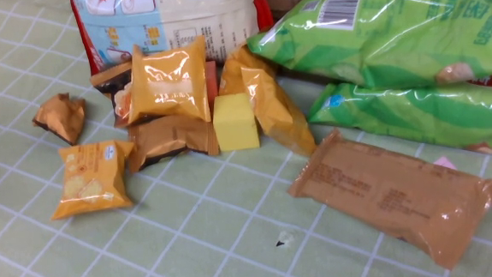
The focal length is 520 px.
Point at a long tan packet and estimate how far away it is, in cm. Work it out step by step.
Location: (394, 194)
Opposite edges: (315, 151), (477, 228)
Span in the image = √((477 - 315)² + (228 - 151)²) = 179 px
True span ≈ 13.2 cm
Depth = focal length × true span / span in the image = 520 × 13.2 / 179 = 38.3 cm
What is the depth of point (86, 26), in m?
0.49
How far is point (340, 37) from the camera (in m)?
0.39
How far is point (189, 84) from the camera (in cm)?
43.2
